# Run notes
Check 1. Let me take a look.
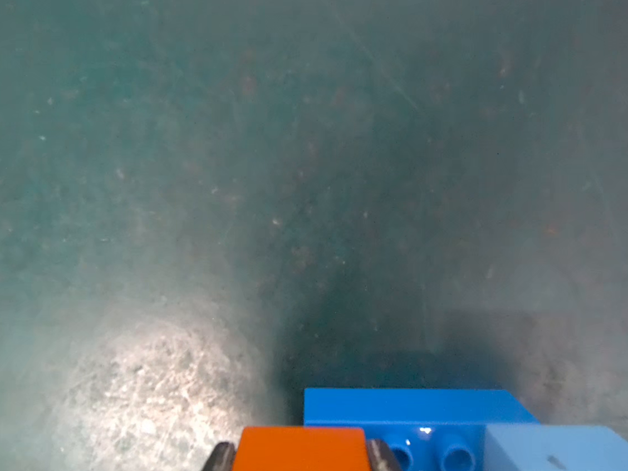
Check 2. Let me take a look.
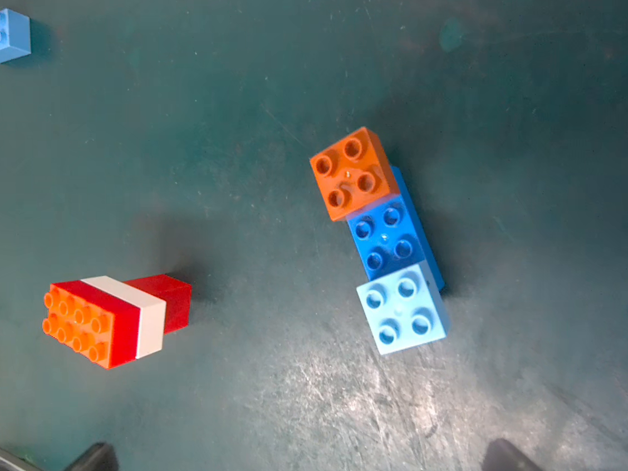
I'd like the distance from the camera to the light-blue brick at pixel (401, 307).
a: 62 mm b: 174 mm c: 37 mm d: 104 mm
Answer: b
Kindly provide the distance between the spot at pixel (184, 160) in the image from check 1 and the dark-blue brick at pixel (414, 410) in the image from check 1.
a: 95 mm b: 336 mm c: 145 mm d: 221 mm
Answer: a
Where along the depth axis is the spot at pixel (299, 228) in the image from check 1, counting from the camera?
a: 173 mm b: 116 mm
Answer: b
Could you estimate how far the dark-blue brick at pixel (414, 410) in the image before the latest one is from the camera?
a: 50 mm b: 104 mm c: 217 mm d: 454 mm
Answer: b
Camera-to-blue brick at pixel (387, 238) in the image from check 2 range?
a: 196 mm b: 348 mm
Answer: a
